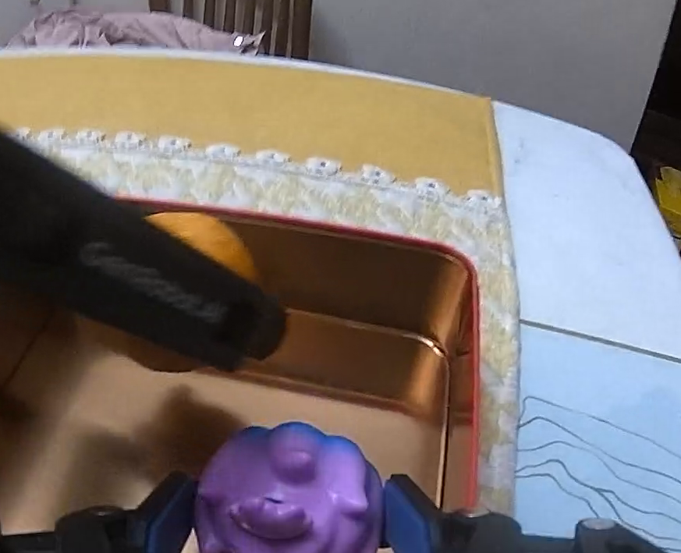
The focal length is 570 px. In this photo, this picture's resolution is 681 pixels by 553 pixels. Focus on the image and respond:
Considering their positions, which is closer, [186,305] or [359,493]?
[186,305]

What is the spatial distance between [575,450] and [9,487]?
0.781 ft

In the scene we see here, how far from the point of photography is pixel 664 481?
0.225 meters

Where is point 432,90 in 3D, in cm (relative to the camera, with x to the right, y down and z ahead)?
(8.3, -16.7, 49.8)

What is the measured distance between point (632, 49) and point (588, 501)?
1.133 metres

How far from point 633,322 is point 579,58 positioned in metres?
0.985

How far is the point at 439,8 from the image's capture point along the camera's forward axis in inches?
42.82

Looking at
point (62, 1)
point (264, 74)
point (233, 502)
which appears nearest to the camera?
point (233, 502)

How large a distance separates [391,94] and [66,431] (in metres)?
0.378

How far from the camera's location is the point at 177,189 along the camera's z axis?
1.153ft

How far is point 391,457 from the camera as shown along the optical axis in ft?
0.727

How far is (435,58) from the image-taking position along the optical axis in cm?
115.7

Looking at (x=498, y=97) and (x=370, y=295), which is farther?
(x=498, y=97)

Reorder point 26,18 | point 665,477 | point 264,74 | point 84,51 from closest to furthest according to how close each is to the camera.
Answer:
point 665,477
point 264,74
point 84,51
point 26,18

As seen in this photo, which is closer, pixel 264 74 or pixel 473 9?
pixel 264 74

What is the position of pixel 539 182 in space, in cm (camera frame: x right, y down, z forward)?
(14.4, -7.1, 40.2)

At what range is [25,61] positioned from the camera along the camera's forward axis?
53.3 centimetres

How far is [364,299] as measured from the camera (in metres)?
0.249

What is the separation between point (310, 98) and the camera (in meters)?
0.461

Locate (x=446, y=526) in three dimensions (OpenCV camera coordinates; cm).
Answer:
(2.0, 4.5, 9.8)

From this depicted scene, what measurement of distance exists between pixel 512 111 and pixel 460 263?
323mm

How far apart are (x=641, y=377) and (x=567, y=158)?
0.727 ft

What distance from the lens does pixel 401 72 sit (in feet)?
3.904
